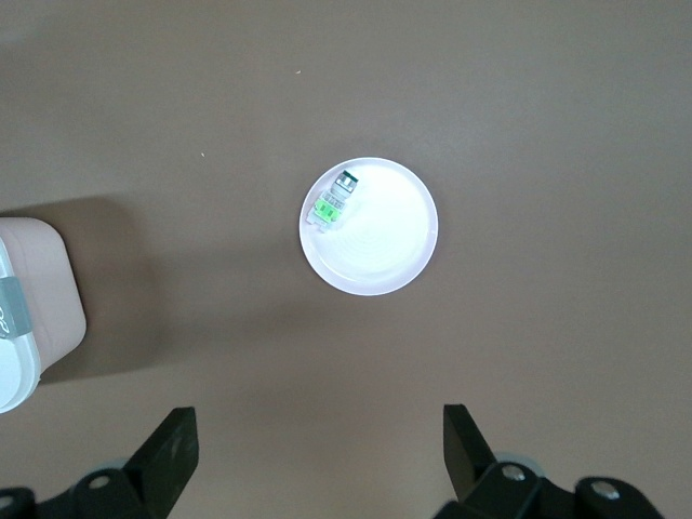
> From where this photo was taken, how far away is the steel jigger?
I'd need a view that shows the steel jigger, and this one doesn't.
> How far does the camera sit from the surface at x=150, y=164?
In camera coordinates, the surface at x=150, y=164 has a depth of 57cm.
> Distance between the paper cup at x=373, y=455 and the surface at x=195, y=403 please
I can't answer that: there isn't a paper cup in the photo.
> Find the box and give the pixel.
x=38, y=271
